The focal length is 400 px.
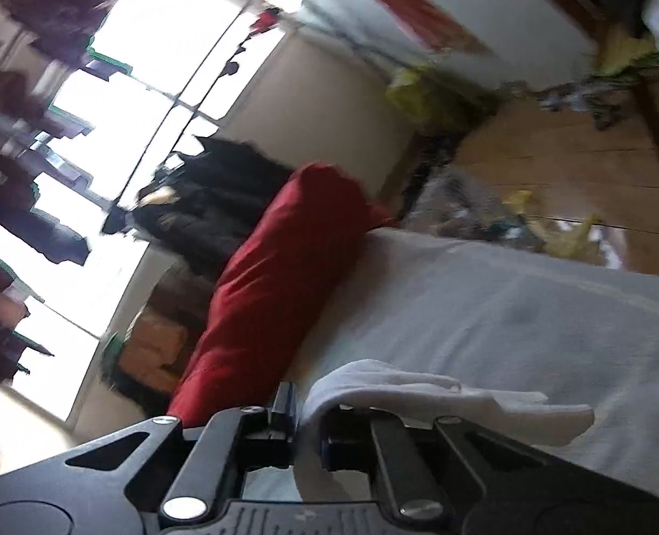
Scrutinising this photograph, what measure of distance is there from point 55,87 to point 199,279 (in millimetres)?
1616

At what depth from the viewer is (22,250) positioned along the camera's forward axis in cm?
201.7

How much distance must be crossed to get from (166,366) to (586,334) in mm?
1830

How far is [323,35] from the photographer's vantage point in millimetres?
1992

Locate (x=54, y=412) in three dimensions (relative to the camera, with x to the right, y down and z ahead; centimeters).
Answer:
(-200.9, 103.5, 229.6)

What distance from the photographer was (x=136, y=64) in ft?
6.85

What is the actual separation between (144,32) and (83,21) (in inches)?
37.13

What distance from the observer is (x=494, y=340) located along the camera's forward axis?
27.7 centimetres

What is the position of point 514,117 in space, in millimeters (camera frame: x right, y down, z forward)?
(776, -639, 1478)

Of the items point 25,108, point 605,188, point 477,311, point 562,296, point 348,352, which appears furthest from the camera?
point 25,108

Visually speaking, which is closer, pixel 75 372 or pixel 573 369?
pixel 573 369

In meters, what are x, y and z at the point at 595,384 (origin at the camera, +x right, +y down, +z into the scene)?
(0.150, 0.061, 0.182)

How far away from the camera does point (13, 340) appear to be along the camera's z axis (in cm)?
181.7

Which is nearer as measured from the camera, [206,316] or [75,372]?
[206,316]

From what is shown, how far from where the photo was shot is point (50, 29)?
115.0 cm

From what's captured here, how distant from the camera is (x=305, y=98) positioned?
223.1 cm

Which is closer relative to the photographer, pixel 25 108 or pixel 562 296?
pixel 562 296

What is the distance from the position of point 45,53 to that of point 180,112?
0.92m

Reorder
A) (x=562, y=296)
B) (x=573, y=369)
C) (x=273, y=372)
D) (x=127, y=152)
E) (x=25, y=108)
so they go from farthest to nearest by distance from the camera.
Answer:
(x=127, y=152)
(x=25, y=108)
(x=273, y=372)
(x=562, y=296)
(x=573, y=369)

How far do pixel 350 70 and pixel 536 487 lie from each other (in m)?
2.52

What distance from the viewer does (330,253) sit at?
2.135 ft

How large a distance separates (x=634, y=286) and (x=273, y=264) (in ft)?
1.75

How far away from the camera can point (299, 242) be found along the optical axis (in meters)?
0.65
